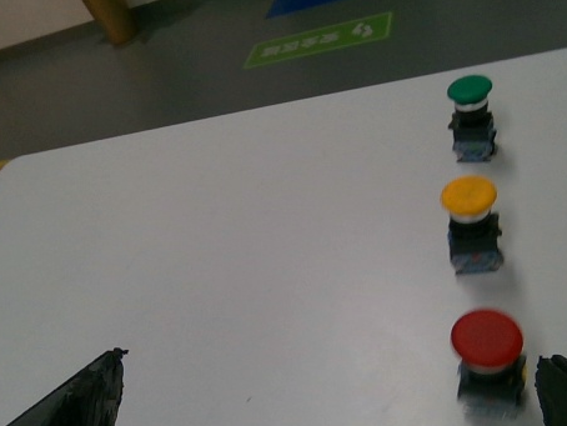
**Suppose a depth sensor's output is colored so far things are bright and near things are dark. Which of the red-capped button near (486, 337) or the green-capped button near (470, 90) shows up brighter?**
the green-capped button

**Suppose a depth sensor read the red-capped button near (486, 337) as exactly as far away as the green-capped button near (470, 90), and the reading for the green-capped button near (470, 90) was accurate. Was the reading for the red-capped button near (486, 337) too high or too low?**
too high

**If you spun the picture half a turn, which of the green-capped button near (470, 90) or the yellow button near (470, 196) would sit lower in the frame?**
the green-capped button

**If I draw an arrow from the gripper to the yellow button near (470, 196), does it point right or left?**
right

